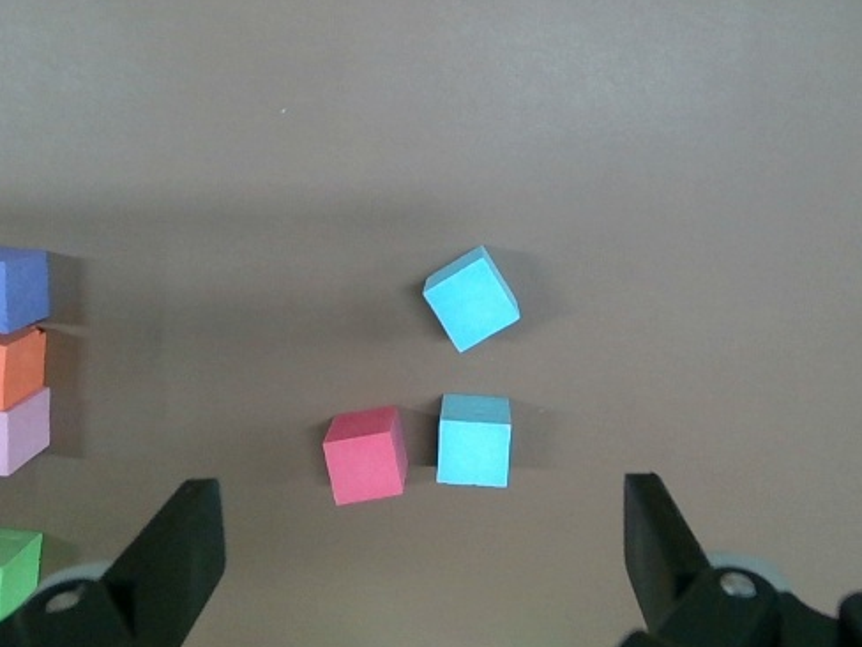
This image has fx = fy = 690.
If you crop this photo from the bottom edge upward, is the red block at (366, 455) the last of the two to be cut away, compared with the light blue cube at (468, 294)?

no

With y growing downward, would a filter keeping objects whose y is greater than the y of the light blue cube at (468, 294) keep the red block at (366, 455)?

yes

